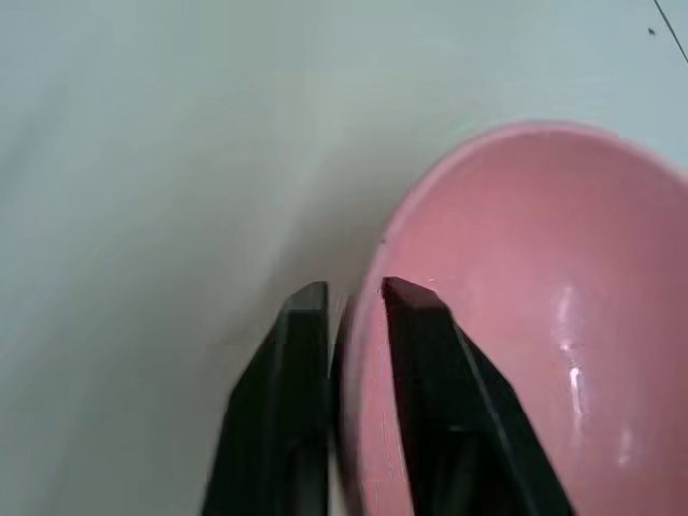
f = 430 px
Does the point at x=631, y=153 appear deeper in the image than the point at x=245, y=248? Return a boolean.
false
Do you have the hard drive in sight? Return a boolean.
false
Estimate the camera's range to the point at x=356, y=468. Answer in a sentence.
Seen from the camera, the point at x=356, y=468 lies at a depth of 2.8 inches.
